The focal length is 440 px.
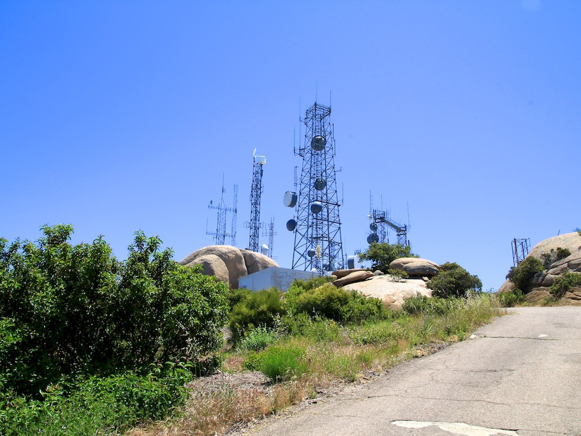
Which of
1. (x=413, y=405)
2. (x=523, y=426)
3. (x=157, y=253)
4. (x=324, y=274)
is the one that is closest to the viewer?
(x=523, y=426)

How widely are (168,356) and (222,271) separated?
21013mm

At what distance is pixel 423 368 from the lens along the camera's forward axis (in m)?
8.21

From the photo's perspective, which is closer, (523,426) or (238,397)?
(523,426)

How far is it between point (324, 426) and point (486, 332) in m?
7.38

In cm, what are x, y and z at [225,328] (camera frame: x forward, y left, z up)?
(1486, 219, -372)

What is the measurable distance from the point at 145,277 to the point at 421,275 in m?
15.7

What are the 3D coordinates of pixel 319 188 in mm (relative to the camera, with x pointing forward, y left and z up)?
(34485, -2237, 2274)

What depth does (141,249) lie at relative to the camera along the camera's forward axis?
8317 millimetres

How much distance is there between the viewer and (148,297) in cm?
738

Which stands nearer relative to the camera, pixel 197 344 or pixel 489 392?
pixel 489 392

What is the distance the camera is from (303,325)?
12.3 m

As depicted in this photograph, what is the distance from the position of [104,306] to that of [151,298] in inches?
30.8

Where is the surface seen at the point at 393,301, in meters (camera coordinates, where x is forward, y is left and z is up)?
(15.71, -3.65, -2.97)

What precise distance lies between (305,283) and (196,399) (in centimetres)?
1316

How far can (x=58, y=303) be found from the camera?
22.8ft

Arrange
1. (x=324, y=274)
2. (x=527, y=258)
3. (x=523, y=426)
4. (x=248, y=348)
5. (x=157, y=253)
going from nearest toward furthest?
(x=523, y=426), (x=157, y=253), (x=248, y=348), (x=527, y=258), (x=324, y=274)

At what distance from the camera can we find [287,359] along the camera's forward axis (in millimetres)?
7659

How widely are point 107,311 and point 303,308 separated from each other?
7758mm

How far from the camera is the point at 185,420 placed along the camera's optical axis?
5.63m

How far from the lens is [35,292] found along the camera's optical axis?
6.76 metres

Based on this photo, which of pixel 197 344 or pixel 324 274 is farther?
pixel 324 274

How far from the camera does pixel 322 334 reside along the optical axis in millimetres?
11137
